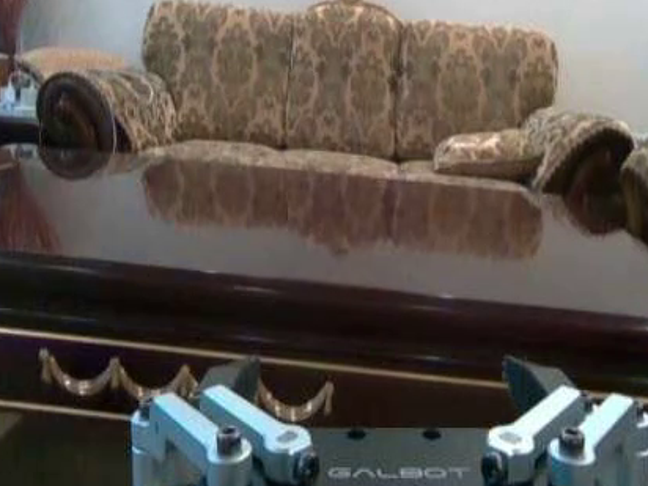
From the camera's point of view, is the spot at (x=110, y=11) or the spot at (x=279, y=382) farther away? -> The spot at (x=110, y=11)
Figure out the depth difference between the spot at (x=198, y=107) and the closer spot at (x=623, y=287)
Round it. -> 170 cm
how far away is the spot at (x=338, y=260) from the camera in this shot
Round it. -> 86 cm
The spot at (x=277, y=271) — depth? Round it. -> 80 cm
How long would a straight line from the spot at (x=364, y=154) to the spot at (x=198, y=107) be? Round it. -> 83 cm
Range to the spot at (x=364, y=154)? Round it. -> 246 cm
Not the pixel distance, the real one: how far is the spot at (x=277, y=271) from the spot at (x=110, y=11)? Round it. -> 255 cm
